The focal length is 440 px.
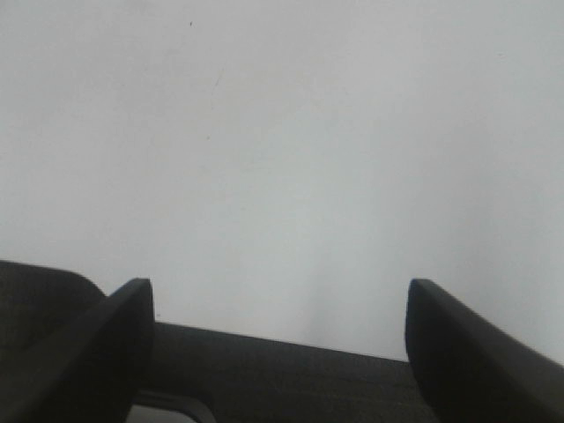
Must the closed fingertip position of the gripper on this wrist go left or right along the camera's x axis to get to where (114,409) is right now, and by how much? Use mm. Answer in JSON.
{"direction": "left", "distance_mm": 35}

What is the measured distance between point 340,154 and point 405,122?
60 millimetres

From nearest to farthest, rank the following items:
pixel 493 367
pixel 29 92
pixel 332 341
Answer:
pixel 493 367, pixel 332 341, pixel 29 92

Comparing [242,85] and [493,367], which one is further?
[242,85]

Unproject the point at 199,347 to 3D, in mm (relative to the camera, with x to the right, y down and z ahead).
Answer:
(-56, 104, 301)

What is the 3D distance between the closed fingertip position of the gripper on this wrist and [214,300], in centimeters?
20.2

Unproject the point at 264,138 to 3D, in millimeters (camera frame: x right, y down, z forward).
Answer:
(-13, -44, 344)

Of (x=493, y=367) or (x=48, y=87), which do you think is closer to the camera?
(x=493, y=367)

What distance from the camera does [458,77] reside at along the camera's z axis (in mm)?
364

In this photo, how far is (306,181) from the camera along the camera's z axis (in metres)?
0.336

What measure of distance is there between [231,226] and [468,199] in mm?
181

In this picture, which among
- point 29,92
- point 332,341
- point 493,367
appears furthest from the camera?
point 29,92

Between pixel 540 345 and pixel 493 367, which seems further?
pixel 540 345

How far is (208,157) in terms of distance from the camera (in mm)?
338

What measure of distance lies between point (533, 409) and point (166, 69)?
1.124 ft

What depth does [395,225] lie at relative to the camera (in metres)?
0.329

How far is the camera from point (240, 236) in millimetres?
324

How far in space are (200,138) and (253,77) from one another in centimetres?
6.6

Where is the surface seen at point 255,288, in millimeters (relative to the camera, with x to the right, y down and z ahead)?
(-19, 67, 314)

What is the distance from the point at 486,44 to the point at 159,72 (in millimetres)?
272

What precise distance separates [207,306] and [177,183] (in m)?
0.093

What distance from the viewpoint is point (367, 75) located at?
0.361 m

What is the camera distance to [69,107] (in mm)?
343

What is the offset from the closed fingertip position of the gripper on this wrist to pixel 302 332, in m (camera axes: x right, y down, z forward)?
(0.014, 0.065, 0.187)

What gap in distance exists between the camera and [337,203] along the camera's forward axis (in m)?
0.332

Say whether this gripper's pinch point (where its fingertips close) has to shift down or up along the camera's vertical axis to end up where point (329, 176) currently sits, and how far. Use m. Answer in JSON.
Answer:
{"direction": "up", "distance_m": 0.045}

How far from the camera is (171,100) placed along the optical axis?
348mm
